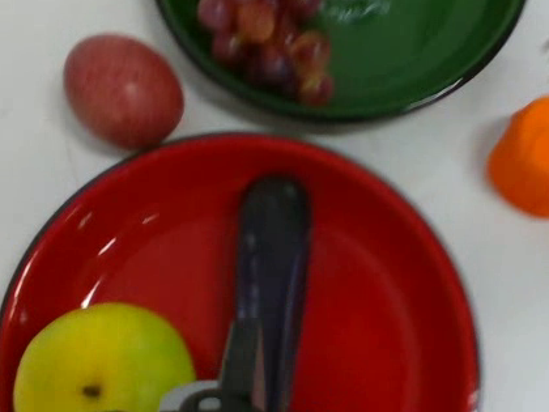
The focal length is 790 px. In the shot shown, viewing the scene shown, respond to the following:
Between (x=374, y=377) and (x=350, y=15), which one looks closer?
(x=374, y=377)

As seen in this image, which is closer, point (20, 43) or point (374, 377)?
point (374, 377)

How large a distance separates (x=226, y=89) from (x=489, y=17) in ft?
0.506

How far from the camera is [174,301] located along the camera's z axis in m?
0.428

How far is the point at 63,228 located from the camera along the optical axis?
16.34 inches

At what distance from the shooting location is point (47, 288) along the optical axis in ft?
1.366

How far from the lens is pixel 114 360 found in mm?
358

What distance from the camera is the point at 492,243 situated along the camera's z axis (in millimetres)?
431

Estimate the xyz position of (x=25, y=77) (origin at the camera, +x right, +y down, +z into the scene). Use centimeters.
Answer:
(-14.5, -7.4, 47.4)

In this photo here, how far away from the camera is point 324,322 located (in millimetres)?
420

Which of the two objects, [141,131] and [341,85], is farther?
[341,85]

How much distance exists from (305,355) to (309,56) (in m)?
0.161

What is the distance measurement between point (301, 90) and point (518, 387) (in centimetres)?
19.6

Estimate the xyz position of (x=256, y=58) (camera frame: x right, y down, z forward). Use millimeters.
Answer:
(-9, -80, 435)

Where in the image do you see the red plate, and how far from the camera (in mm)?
[411, 323], 410 mm

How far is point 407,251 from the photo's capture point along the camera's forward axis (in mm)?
409

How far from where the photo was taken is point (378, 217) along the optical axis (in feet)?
1.361

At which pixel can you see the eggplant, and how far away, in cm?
(271, 271), 39.4 cm

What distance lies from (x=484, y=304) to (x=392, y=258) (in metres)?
0.057

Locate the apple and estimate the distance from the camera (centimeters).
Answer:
(103,376), 35.6 centimeters
